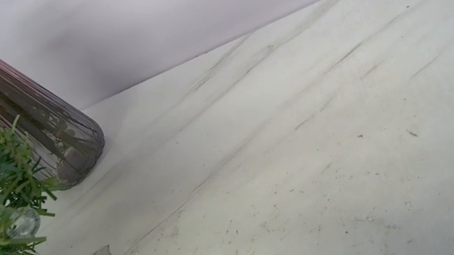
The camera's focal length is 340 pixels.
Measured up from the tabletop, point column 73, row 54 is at 79 millimeters.
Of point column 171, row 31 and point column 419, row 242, point column 419, row 242 is lower.
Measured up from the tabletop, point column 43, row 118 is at 88 millimeters.
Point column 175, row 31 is 34 millimeters above the tabletop.
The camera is 230 millimeters above the tabletop.
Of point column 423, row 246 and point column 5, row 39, point column 423, row 246 is lower.
